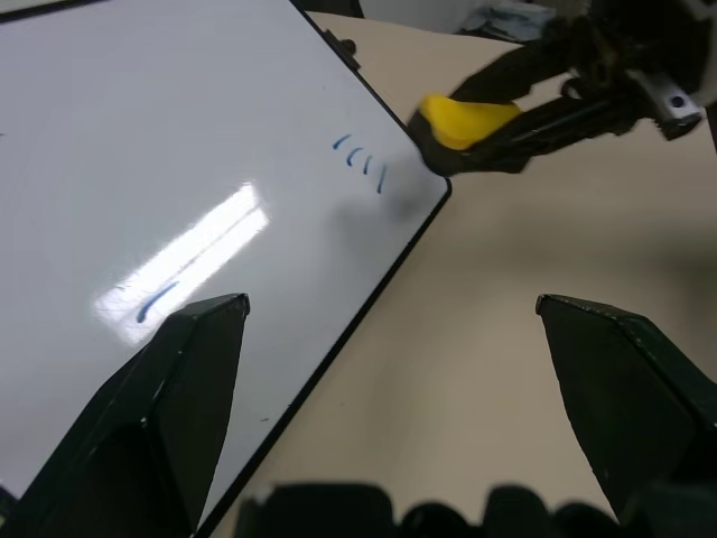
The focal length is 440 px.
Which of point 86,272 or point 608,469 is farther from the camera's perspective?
point 86,272

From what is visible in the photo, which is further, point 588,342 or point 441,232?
point 441,232

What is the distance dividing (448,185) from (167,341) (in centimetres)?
27.4

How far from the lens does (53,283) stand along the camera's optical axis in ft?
0.509

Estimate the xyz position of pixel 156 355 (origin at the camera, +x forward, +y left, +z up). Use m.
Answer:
(0.068, 0.031, -0.013)

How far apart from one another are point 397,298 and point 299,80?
0.467 ft

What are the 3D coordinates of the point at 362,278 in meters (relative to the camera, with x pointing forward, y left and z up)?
(0.234, -0.002, -0.004)

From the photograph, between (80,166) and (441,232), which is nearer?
(80,166)

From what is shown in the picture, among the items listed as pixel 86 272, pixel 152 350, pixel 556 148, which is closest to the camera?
pixel 152 350

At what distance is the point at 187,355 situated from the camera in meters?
0.069

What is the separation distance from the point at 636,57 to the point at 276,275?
0.583 feet

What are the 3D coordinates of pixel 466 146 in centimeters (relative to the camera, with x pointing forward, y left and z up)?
(19.6, -4.8, 5.6)

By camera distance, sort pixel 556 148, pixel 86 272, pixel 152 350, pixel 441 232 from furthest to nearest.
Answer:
pixel 441 232, pixel 556 148, pixel 86 272, pixel 152 350

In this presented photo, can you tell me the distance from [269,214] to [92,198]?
2.96 inches

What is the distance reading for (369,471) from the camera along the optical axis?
0.186 metres

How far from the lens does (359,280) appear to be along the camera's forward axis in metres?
0.232

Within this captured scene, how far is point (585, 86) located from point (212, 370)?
20.9 cm

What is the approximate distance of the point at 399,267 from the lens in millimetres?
255

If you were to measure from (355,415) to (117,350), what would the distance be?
0.103m

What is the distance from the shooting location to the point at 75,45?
0.625 feet

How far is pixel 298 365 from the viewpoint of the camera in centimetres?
19.6

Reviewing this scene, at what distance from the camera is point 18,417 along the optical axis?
0.451ft

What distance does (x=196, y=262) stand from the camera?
187mm
